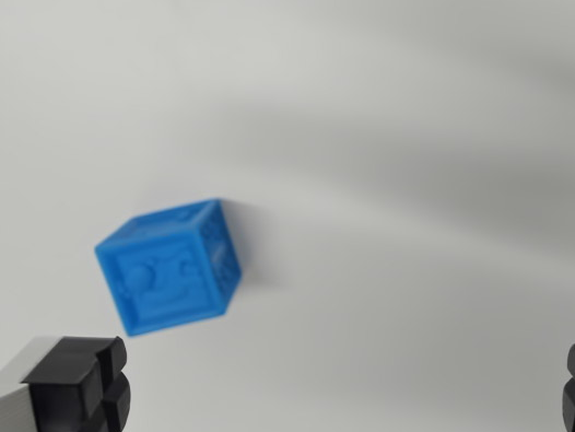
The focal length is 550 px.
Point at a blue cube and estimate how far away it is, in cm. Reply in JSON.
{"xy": [171, 268], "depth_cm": 28.9}
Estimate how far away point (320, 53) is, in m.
0.309
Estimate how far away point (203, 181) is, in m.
0.328
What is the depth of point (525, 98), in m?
0.319
